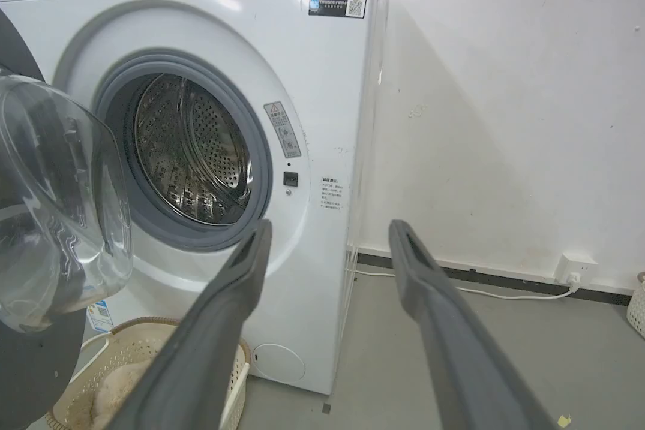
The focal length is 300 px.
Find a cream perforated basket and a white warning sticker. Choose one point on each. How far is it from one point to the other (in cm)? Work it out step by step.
Cream perforated basket: pixel (135, 340), depth ≈ 60.0 cm
White warning sticker: pixel (274, 110), depth ≈ 41.7 cm
Gap in the image plane ≈ 52.2 cm
Depth gap = 60.0 − 41.7 = 18.3 cm
Total distance = √(gap in the image plane² + depth gap²) = √(52.2² + 18.3²) = 55.3 cm
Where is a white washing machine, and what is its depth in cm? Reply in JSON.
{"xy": [226, 83], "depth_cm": 41.9}
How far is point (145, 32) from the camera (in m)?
0.419
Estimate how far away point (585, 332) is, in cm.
82.0
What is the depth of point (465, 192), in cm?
91.0
